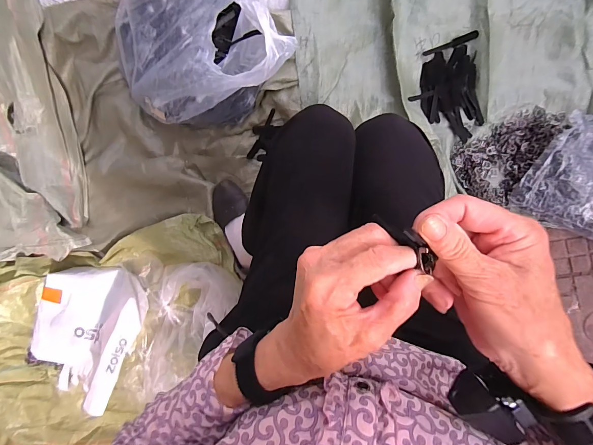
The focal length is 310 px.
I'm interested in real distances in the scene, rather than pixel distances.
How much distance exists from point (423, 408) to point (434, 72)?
27.40 inches

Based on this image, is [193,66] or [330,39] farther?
[330,39]

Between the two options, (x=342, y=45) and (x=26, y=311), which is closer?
(x=342, y=45)

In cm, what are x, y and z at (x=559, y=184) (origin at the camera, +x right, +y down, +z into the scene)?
(53.7, -7.8, 64.2)

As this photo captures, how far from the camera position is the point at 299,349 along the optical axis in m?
0.229

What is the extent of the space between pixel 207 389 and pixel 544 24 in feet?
3.022

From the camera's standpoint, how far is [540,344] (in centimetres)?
19.0

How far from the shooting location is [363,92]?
2.348 feet

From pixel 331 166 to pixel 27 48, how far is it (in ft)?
2.825

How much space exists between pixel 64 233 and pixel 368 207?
712mm

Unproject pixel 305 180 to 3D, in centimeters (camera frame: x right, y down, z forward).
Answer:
(1.1, -5.4, 39.7)

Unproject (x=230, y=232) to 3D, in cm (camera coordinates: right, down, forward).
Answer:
(-16.0, 2.4, 75.2)

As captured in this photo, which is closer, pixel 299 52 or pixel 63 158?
pixel 299 52

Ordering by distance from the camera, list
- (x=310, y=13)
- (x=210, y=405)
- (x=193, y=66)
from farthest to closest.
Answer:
(x=310, y=13) > (x=193, y=66) > (x=210, y=405)

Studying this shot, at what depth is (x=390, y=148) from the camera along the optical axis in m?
0.405

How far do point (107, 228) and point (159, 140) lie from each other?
0.275 m

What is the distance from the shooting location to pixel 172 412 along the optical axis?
11.36 inches

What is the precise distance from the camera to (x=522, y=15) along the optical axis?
0.674m

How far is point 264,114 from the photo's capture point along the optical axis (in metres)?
0.768

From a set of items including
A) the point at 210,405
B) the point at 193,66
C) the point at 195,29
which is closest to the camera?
the point at 210,405

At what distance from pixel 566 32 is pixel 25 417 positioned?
159.2cm

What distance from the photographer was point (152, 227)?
30.13 inches

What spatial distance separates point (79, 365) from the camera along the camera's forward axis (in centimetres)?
79.7
